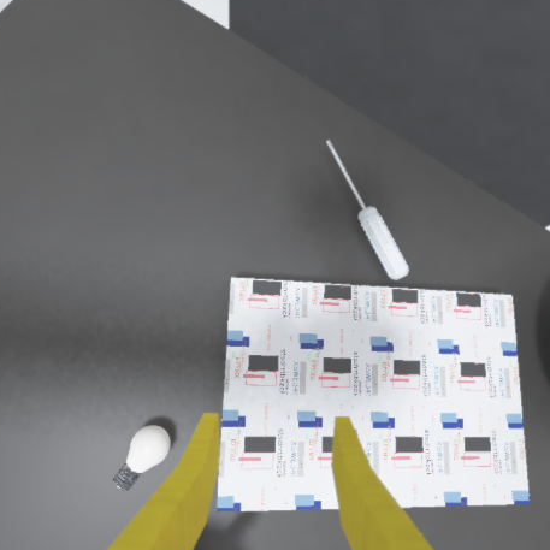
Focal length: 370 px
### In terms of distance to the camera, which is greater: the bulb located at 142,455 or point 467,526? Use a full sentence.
In this photo, of the bulb located at 142,455 and point 467,526, the more distant one is point 467,526.

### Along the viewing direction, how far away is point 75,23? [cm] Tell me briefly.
Measured from the camera, point 75,23 is 32.7 centimeters away.

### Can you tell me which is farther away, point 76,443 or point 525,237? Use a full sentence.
Between point 76,443 and point 525,237, the one lying at greater depth is point 525,237.

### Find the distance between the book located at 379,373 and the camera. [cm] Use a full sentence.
The image puts the book located at 379,373 at a depth of 27.3 centimeters.

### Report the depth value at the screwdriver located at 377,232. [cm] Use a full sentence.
The range from the camera to the screwdriver located at 377,232 is 30.9 centimeters.

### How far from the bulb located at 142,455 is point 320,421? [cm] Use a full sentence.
The distance separating point 320,421 and the bulb located at 142,455 is roughly 12.4 centimeters.

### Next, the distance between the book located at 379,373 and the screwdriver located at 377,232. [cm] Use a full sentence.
The direct distance between the book located at 379,373 and the screwdriver located at 377,232 works out to 11.6 centimeters.

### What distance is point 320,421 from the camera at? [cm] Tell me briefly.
The distance from the camera to point 320,421 is 26.1 centimeters.

